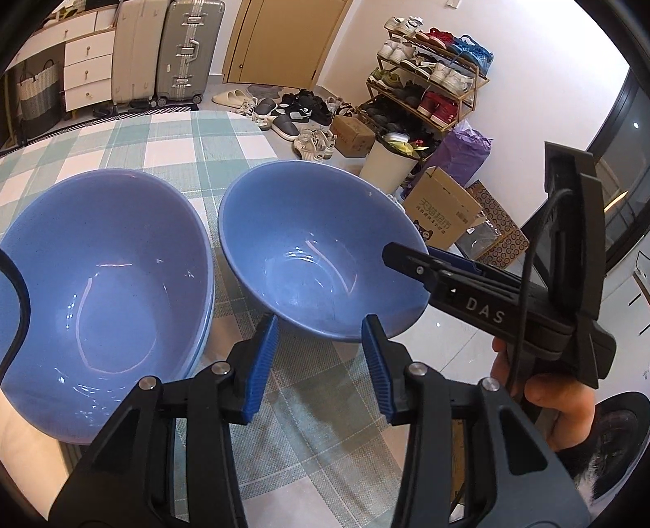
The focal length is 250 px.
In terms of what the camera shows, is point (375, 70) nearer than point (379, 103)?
Yes

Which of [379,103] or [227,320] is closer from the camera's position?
[227,320]

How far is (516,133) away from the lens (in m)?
0.95

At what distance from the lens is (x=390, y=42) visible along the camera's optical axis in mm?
1067

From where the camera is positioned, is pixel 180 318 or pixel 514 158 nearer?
pixel 180 318

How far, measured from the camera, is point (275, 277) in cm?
22.2

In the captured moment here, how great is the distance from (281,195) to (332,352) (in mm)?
148

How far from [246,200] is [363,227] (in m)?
0.12

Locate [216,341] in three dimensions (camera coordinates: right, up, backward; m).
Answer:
(-0.086, -0.063, -0.182)

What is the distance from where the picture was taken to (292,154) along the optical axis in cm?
120.7

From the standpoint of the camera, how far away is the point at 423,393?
0.06 metres

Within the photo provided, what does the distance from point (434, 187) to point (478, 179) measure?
0.51m

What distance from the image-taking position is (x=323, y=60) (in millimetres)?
1837

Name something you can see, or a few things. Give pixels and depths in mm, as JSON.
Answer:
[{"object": "green-and-white checked tablecloth", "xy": [162, 138], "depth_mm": 298}, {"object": "shoe rack", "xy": [432, 88], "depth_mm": 1091}, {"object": "single bowl", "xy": [318, 252], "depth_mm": 251}]

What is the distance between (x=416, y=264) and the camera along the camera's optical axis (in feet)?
0.52

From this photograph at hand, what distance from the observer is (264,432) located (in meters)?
0.15

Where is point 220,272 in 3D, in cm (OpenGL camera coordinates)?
(-9.6, -0.8, -21.9)

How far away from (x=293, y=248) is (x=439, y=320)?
3.049ft
